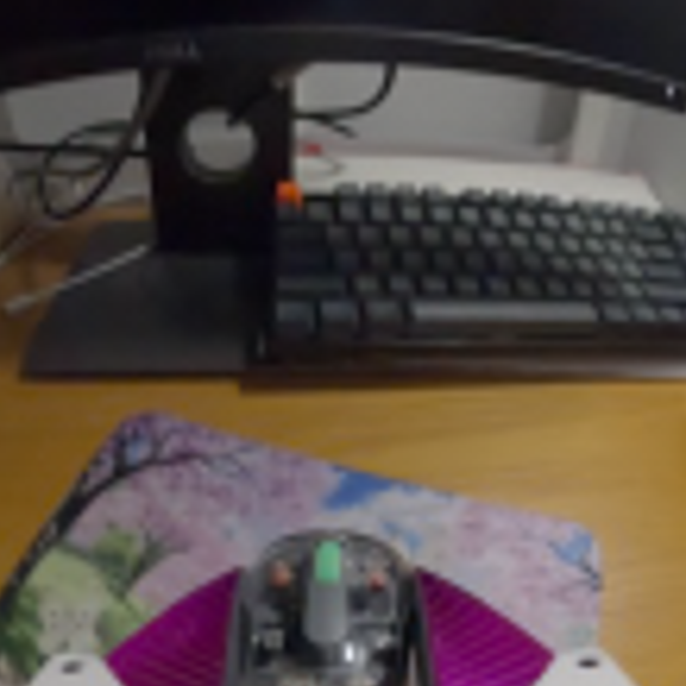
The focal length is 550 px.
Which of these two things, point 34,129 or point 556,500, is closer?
point 556,500

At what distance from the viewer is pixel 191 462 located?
0.273 m

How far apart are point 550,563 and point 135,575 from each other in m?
0.195

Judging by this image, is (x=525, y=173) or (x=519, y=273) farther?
(x=525, y=173)

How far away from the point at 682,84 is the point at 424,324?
20.9 cm

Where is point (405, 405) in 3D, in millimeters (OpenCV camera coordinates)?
(36, 36, 316)

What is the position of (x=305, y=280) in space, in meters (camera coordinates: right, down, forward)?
(-0.021, -0.036, 0.310)

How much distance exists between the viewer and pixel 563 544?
24.3 centimetres

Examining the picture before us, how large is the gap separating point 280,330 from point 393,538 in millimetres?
124

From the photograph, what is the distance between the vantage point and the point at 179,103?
333 mm

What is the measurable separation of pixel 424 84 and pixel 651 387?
35.3 cm

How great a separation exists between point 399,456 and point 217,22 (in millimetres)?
236

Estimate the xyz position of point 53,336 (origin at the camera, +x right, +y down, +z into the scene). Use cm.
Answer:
(-19.3, -0.6, 33.2)

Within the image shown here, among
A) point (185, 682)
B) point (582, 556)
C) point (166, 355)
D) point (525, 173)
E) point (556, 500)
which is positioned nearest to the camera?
point (185, 682)

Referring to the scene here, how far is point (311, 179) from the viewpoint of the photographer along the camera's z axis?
418mm

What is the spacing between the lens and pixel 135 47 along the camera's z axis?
8.68 inches

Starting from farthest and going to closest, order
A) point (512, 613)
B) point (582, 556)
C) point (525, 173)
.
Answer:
point (525, 173)
point (582, 556)
point (512, 613)

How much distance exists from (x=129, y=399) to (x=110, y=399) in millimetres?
12

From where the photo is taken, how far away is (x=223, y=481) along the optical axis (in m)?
0.266

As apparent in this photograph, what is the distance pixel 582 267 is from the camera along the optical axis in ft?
1.111

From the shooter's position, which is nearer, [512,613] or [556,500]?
[512,613]

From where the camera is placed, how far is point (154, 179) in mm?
368

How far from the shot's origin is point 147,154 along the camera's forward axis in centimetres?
35.6
